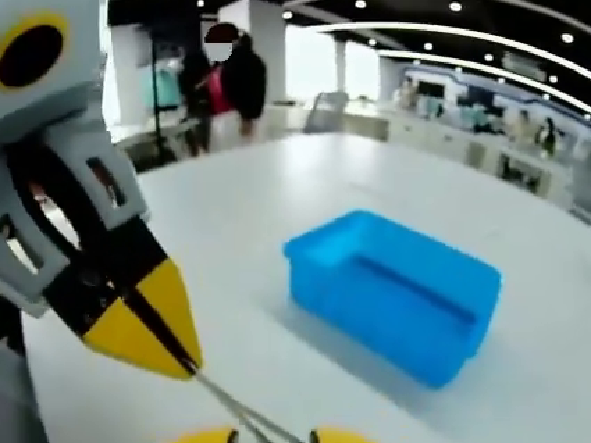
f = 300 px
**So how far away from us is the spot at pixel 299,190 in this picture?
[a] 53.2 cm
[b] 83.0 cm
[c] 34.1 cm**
[a] 53.2 cm

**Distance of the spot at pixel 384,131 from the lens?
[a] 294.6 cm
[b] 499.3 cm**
[a] 294.6 cm

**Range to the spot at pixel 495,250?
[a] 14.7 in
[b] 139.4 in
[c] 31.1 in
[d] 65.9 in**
[a] 14.7 in

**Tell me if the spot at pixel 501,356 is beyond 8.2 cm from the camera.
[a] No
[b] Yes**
[b] Yes

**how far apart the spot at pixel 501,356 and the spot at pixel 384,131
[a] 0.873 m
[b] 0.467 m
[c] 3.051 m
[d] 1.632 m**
[c] 3.051 m

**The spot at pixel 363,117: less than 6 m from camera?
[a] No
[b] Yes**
[b] Yes

